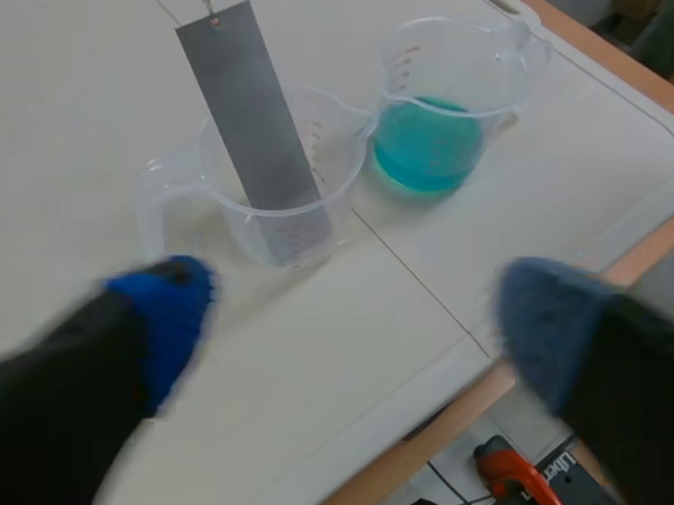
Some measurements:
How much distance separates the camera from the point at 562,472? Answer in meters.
approx. 0.489 m

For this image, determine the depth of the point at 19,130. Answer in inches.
approx. 15.1 in

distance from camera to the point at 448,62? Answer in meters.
approx. 0.377 m

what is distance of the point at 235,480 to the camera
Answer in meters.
approx. 0.271 m

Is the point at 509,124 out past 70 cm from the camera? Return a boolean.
false

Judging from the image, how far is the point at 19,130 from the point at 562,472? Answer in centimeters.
approx. 55.2 cm

